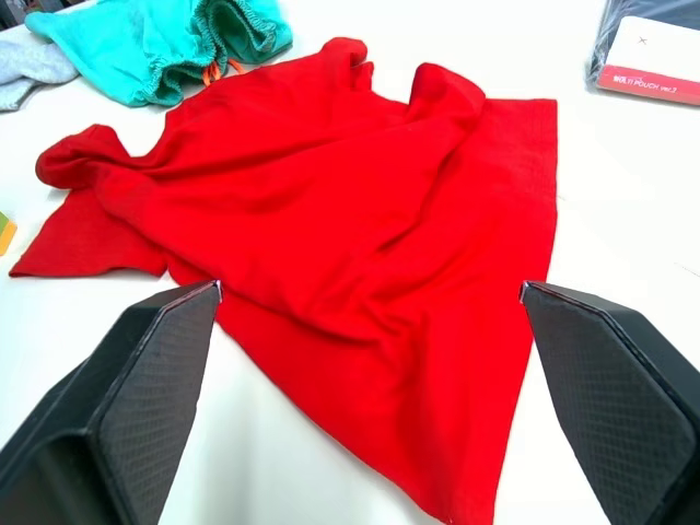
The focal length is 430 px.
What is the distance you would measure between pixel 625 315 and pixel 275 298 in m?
0.20

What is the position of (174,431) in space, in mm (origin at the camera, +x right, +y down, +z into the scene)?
(-32, 31, 76)

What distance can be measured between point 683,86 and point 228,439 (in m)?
0.40

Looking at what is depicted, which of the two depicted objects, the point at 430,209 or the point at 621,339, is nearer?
the point at 621,339

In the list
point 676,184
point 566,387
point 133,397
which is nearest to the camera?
point 133,397

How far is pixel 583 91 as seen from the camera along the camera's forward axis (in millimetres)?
355

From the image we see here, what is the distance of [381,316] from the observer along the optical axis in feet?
0.77

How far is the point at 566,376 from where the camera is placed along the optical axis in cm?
8.4

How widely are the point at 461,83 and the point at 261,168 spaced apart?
16.8 cm

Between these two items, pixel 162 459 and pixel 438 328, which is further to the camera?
pixel 438 328

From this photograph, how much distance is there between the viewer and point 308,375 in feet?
0.73

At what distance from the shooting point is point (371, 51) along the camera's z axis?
458 mm

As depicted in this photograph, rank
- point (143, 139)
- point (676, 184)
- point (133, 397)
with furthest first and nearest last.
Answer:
1. point (143, 139)
2. point (676, 184)
3. point (133, 397)

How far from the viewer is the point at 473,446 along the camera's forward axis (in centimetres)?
18.4

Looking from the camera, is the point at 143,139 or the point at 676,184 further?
the point at 143,139

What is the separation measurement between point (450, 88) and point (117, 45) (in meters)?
0.41

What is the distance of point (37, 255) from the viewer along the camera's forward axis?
30.9 centimetres

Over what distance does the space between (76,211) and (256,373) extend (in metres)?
0.22

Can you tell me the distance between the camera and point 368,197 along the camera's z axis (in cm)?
29.3

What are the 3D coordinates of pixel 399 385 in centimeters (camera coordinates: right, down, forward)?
(2.4, 6.3, 21.4)

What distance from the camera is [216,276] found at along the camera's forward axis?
0.892 feet

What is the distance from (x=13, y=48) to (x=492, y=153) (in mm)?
571

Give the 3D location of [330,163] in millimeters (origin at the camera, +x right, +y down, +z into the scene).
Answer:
(-15, -70, 311)
